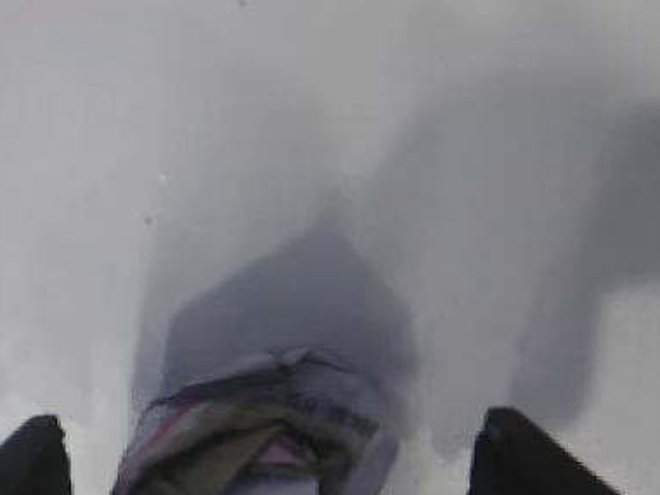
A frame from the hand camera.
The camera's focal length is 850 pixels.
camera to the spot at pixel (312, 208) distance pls Looks like 5.1 inches.
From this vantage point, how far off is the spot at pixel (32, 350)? Somewhere near 5.3 inches.
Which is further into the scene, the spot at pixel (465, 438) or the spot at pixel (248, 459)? The spot at pixel (465, 438).
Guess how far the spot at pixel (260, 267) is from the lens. 5.2 inches or so.
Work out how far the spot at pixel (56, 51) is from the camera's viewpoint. Depth: 4.9 inches.
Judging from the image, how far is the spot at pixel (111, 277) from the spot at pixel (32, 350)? Around 0.7 inches, point to point.
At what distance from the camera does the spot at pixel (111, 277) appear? It's 5.2 inches away.
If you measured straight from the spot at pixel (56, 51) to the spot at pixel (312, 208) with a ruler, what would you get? Straight line: 1.8 inches.
